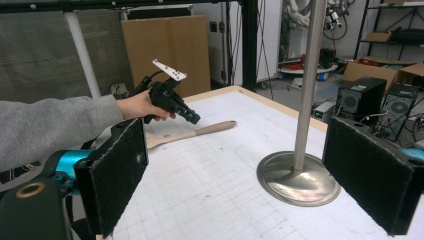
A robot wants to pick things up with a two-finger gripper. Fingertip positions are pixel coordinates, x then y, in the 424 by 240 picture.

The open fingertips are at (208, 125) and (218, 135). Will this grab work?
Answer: Yes

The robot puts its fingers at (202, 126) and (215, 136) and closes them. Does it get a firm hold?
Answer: Yes

